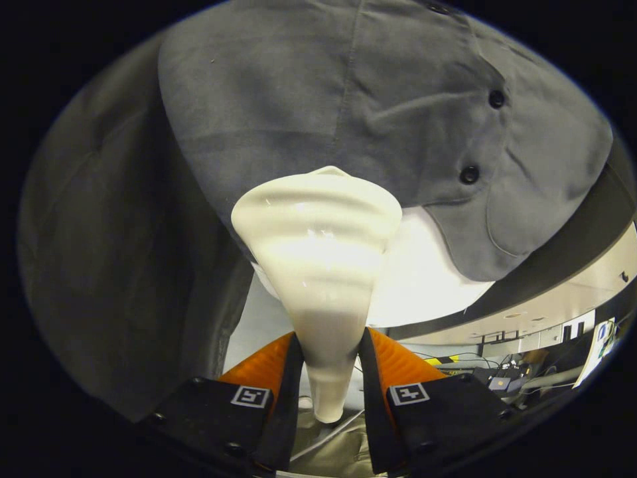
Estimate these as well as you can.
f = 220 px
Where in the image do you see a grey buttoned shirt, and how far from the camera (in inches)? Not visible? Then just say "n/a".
[332, 99], 4.1 in

